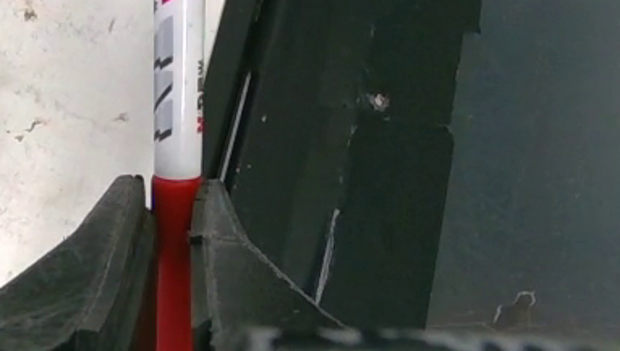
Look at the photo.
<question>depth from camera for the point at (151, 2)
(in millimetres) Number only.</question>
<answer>362</answer>
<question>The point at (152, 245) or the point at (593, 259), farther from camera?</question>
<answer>point at (593, 259)</answer>
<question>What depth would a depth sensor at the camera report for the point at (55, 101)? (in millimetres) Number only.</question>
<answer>331</answer>
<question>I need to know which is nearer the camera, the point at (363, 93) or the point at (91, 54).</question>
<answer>point at (91, 54)</answer>
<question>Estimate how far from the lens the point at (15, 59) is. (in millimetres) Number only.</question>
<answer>323</answer>
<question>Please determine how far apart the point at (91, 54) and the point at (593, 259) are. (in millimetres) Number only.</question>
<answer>343</answer>
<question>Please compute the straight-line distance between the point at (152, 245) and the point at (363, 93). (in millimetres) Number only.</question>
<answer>317</answer>
